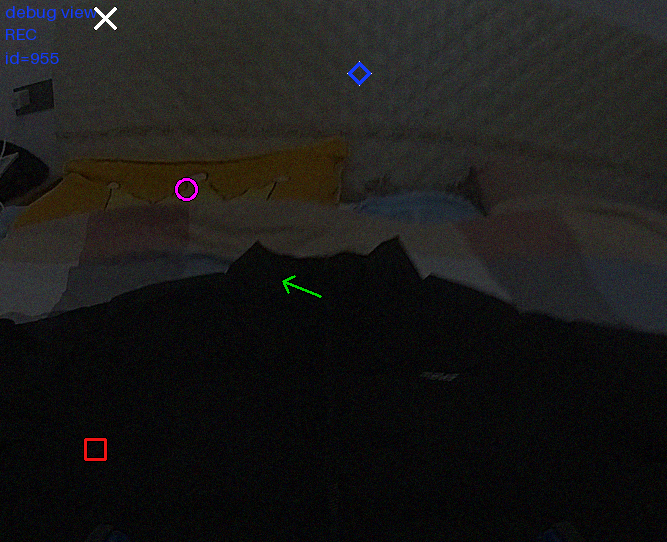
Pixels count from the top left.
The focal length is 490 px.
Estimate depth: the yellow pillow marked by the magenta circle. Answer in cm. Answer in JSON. {"answer_cm": 81.3}
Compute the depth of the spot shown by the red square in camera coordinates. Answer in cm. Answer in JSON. {"answer_cm": 30.7}
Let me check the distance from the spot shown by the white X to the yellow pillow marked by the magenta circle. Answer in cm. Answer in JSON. {"answer_cm": 53.3}
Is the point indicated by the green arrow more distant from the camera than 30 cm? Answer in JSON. {"answer": true}
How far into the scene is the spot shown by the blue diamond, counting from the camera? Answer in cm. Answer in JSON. {"answer_cm": 95.1}
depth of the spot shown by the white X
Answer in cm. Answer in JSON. {"answer_cm": 91.2}
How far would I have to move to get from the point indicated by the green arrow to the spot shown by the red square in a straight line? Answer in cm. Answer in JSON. {"answer_cm": 27.5}
